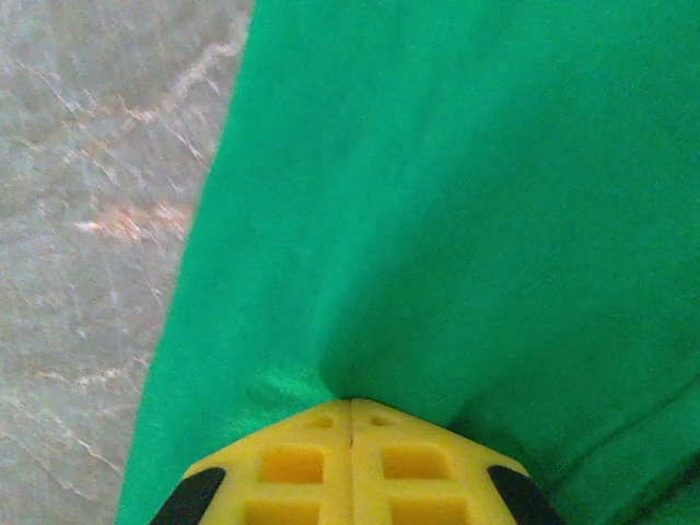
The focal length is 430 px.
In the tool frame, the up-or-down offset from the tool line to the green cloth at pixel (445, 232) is 0.043 m up.
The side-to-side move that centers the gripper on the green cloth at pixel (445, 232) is 0.016 m to the right.
